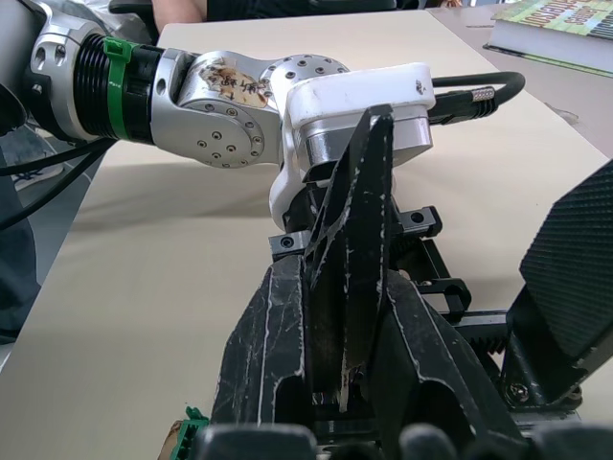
Find which of the spot at pixel (x=15, y=120) and the spot at pixel (x=407, y=321) lies farther from the camera.
spot at pixel (x=15, y=120)
Find which of the spot at pixel (x=99, y=242) and the spot at pixel (x=579, y=436) lies farther from the camera.
spot at pixel (x=99, y=242)
Find which of the spot at pixel (x=406, y=106) and the spot at pixel (x=181, y=398) lies farther from the camera.
spot at pixel (x=181, y=398)
does the spot at pixel (x=337, y=296) sit further than 150 mm away from the lens
No.
Tell me the distance between the spot at pixel (x=15, y=120) and the spot at pixel (x=579, y=436). Measure in millimeters. A rough figure will do. Just the number.
253
What's the length of the vector from the spot at pixel (x=99, y=242) to the spot at pixel (x=406, y=106) (millimeters)? A rough figure will do. Just the number.
206
The spot at pixel (x=407, y=321) from the spot at pixel (x=181, y=398), distance (millimeters)? A rough figure will do. Just the number.
134
